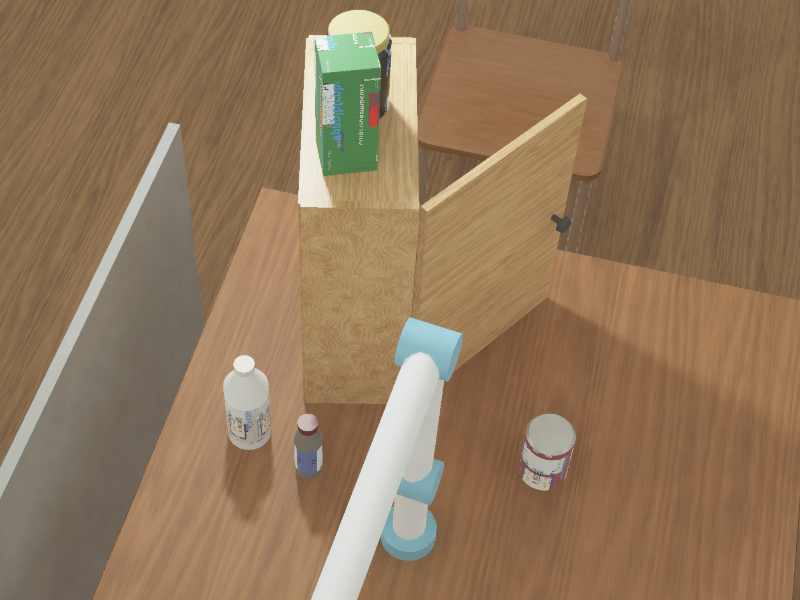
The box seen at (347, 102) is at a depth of 1.75 metres.
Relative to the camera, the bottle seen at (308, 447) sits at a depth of 2.03 metres.
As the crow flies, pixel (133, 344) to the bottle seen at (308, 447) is 0.52 metres.
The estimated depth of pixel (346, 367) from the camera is 2.11 metres.
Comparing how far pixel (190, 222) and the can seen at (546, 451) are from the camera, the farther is pixel (190, 222).
